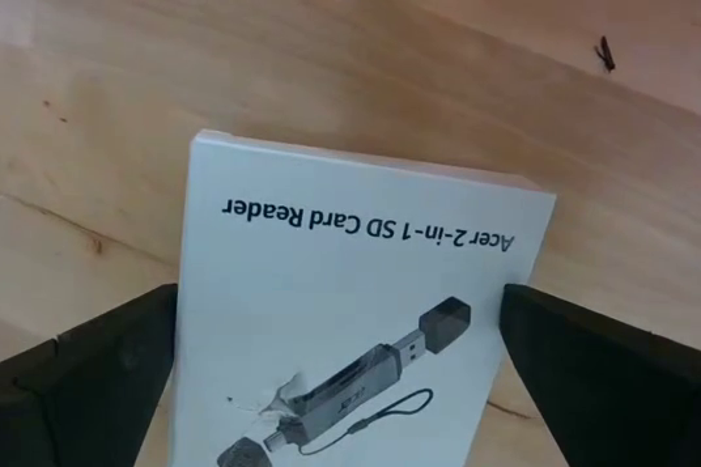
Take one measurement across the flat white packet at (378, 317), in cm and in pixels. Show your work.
Actual size ≈ 8.2 cm
Opposite edges: (178, 299), (499, 329)
Size in pixels = √((499 - 178)² + (329 - 299)²) = 322 px
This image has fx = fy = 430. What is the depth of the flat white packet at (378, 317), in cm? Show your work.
Distance from the camera = focal length × actual size / size in pixels = 430 × 8.2 / 322 = 11.0 cm
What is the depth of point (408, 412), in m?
0.12
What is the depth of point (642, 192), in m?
0.11
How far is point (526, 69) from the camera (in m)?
0.11
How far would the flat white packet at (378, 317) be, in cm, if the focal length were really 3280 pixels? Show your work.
Distance from the camera = focal length × actual size / size in pixels = 3280 × 8.2 / 322 = 83.5 cm
